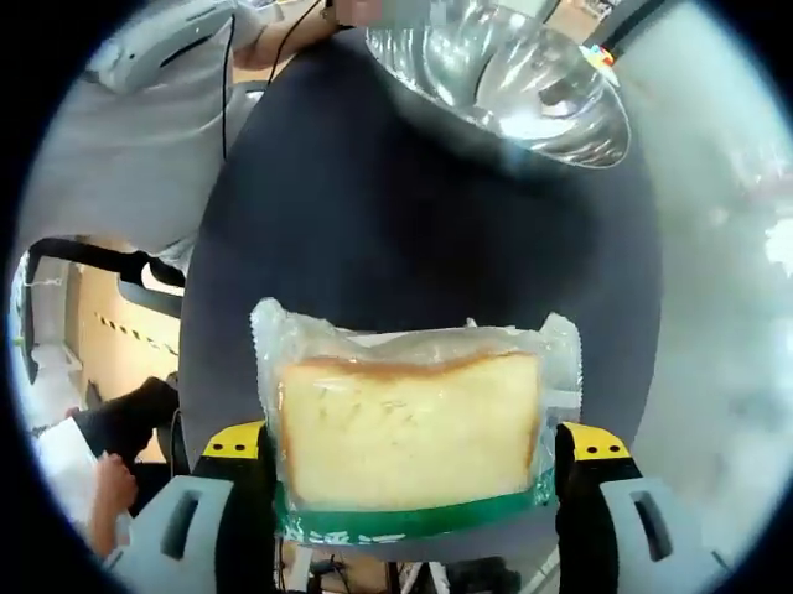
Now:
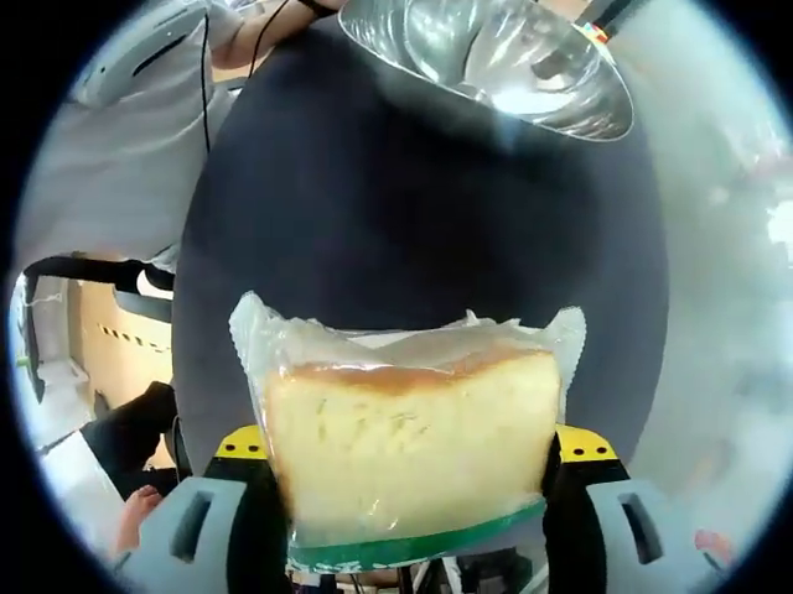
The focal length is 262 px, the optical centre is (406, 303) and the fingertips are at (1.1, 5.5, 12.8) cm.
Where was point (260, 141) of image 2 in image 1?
[279, 146]
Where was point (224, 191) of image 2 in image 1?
[242, 191]
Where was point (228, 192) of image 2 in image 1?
[246, 193]
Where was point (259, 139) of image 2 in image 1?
[278, 144]
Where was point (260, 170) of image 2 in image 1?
[279, 174]
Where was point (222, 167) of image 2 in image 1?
[241, 168]
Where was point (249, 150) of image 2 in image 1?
[267, 153]
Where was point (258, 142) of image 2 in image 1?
[277, 147]
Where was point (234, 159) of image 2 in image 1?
[253, 160]
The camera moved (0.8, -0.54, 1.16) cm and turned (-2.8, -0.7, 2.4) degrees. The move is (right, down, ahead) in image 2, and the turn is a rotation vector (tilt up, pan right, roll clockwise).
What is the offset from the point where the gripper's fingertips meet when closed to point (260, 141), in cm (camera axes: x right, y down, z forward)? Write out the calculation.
Match in image 1: (279, 146)
Lens distortion: too large to triangulate
Depth ~ 17.9 cm
Right of the camera ~ -13.4 cm
Down from the camera ~ -14.9 cm
From the fingertips = (right, down, depth) - fingertips = (-13.4, -14.9, 17.9) - (1.1, 5.5, 12.8) = (-14.5, -20.4, 5.1) cm
If I closed now, would that point be between the fingertips? no
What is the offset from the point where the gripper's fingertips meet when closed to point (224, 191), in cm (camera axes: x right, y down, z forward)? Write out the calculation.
Match in image 1: (242, 191)
Lens distortion: too large to triangulate
Depth ~ 17.7 cm
Right of the camera ~ -16.3 cm
Down from the camera ~ -10.1 cm
From the fingertips = (right, down, depth) - fingertips = (-16.3, -10.1, 17.7) - (1.1, 5.5, 12.8) = (-17.4, -15.6, 4.9) cm
If I closed now, would that point be between the fingertips? no
